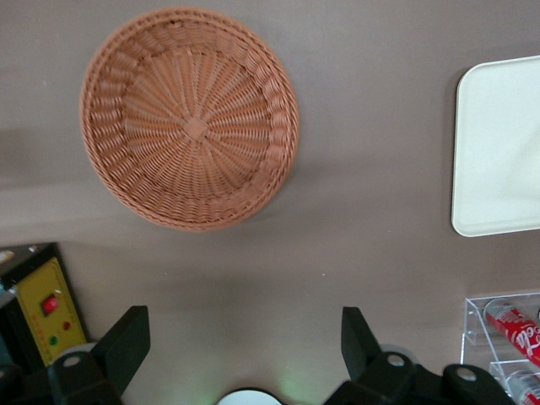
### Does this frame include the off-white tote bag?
No

### Give the depth of the spot at pixel [284, 269] relative to the camera.
56.6cm

### Find which of the spot at pixel [254, 57] and the tray at [498, 143] lies farther from the camera. Don't guess: give "not visible" if it isn't shown.
The tray at [498, 143]

### Compare the basket at [190, 118] with the spot at pixel [369, 386]: which one is closer to the camera? Don't guess: give "not visible" if it isn't shown.
The spot at pixel [369, 386]

